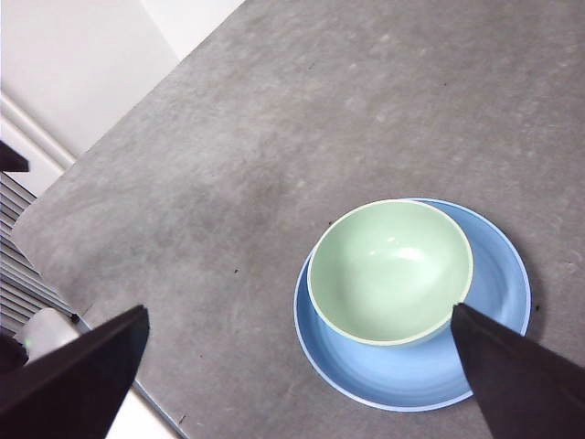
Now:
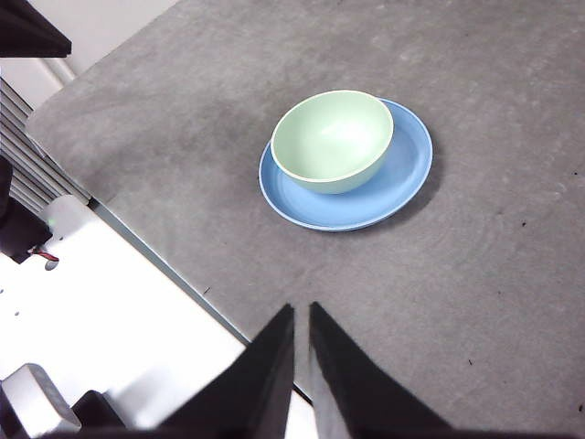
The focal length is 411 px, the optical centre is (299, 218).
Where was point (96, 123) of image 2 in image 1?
[76, 225]
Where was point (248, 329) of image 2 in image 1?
out of view
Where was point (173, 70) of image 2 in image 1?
[150, 159]
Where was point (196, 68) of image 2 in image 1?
[172, 153]
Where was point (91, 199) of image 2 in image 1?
[73, 313]
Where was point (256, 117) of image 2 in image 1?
[232, 201]
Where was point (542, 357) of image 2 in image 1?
out of view
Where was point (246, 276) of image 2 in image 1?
[224, 398]
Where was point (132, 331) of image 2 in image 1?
out of view
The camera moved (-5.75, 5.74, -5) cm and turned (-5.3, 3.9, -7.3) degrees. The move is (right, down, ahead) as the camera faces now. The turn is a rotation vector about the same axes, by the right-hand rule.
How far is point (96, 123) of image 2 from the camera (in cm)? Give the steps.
Same point in image 1: (76, 225)
Lens distortion: small
With the camera's turn undone = (76, 225) rotated by (5.3, -3.9, 7.3) degrees = (40, 155)
Shift in x = 40 - 96 = -56 px
Pixels from centre = 40 - 299 = -259 px
Depth = (focal length × move right - pixels from centre × move ahead) / shift = (411 × (-5.75) - (-259) × (-5)) / (-56) = (-2363.25 - 1295) / (-56) = -3658.25 / (-56) = 65.3 cm
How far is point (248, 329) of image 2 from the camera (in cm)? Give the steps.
Same point in image 1: out of view, so can't triangulate
Depth ≈ 41.0 cm
